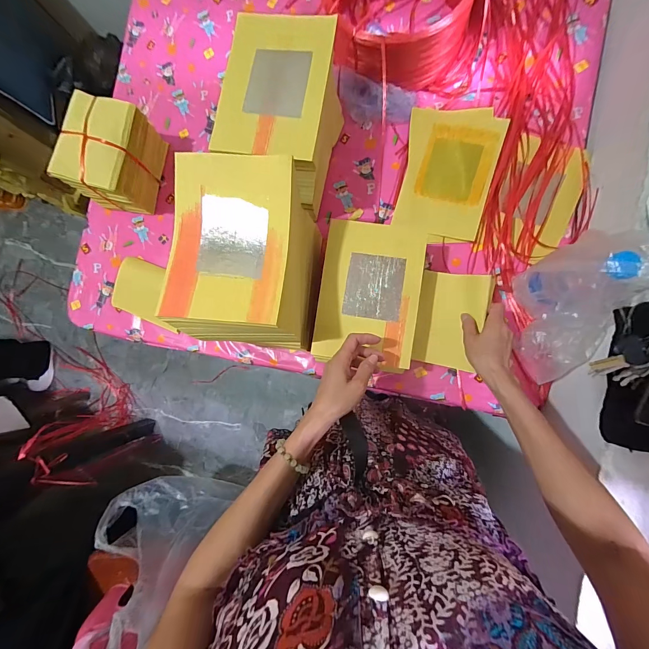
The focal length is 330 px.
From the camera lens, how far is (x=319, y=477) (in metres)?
0.416

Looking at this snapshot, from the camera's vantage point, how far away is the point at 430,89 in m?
0.650

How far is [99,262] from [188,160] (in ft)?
1.348

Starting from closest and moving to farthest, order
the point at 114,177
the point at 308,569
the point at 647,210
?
the point at 308,569
the point at 647,210
the point at 114,177

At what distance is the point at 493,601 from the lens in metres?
0.191

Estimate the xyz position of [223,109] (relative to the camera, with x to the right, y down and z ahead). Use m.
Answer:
(-0.153, -0.324, 0.496)

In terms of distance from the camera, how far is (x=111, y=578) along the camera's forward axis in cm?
99.2

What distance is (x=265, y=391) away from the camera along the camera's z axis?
140.2 centimetres

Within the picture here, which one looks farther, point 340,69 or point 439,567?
point 340,69

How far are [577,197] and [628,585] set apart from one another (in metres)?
0.594

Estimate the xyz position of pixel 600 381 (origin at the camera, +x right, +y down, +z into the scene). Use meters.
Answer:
(0.387, 0.080, 0.457)

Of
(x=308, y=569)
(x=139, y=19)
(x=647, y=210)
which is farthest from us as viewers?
(x=139, y=19)

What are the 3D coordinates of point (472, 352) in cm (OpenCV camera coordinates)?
(22.3, 4.3, 49.1)

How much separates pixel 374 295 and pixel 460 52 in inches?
20.84

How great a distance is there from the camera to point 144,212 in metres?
0.692

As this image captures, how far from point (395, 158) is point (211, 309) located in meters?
0.483

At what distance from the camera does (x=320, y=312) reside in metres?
0.536

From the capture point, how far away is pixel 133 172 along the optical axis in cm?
61.6

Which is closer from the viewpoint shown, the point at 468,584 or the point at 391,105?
the point at 468,584

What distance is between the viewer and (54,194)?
53.61 inches

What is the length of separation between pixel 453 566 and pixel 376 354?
0.912ft

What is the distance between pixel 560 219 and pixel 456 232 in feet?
0.607

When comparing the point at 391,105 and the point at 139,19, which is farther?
the point at 139,19
